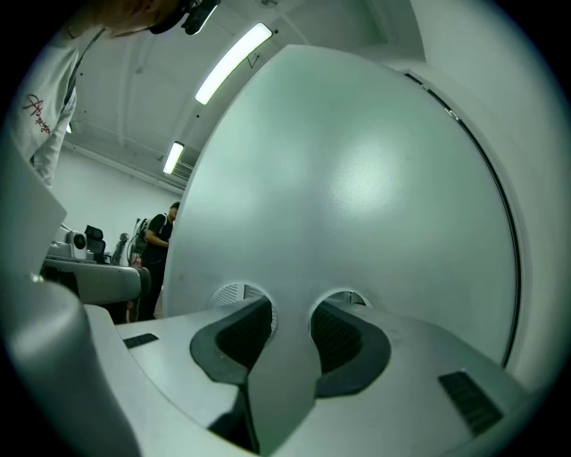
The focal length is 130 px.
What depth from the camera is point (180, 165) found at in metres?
2.708

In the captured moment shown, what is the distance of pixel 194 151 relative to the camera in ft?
8.795

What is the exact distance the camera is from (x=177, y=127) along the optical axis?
1.870m

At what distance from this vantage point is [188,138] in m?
2.336

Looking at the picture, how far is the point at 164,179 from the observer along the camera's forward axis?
2.767 metres

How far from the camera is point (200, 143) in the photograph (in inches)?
99.77

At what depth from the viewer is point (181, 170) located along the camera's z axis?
9.156ft
